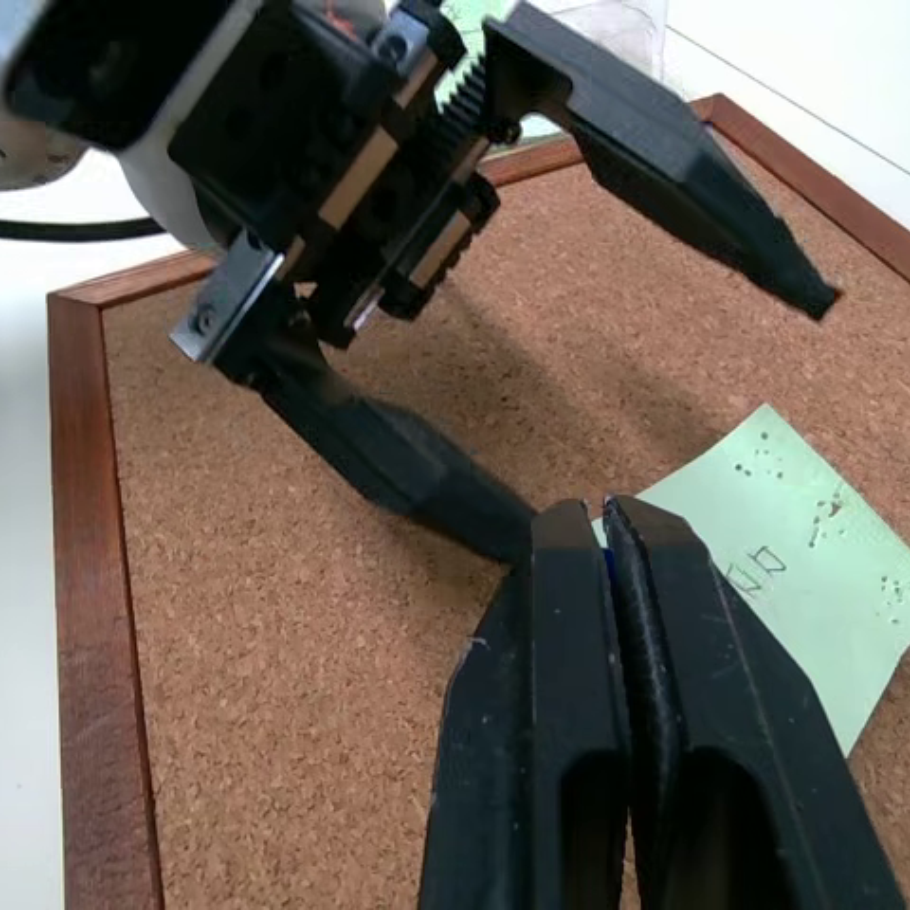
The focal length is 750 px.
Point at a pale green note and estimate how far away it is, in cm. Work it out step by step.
Position in the image: (837, 586)
Endpoints: (716, 445), (893, 670)
Apparent size = sqrt((893 - 716)**2 + (670 - 445)**2) = 286 px
Real size ~ 6.5 cm
Depth = focal length * real size / apparent size = 750 * 6.5 / 286 = 17.0 cm
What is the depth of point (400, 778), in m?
0.161
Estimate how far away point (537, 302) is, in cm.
25.5
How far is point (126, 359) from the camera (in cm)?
25.2
